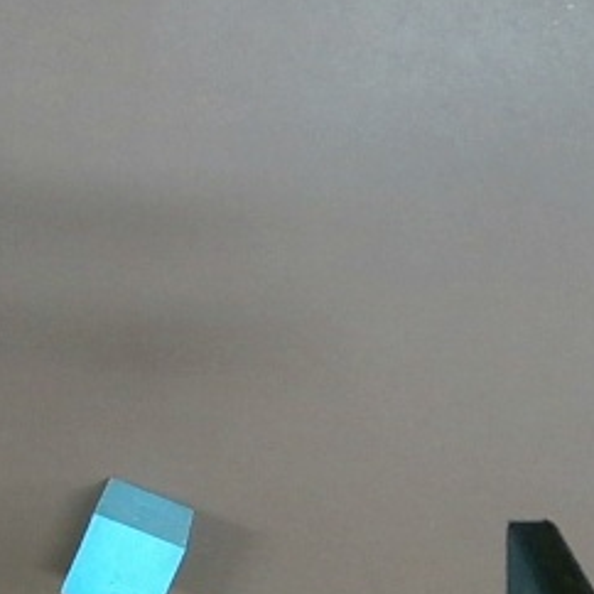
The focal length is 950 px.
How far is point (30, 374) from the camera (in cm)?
63.4
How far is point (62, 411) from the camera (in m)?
0.636
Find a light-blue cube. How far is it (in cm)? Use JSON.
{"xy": [136, 536], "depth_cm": 58.7}
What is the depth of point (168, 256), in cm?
62.6
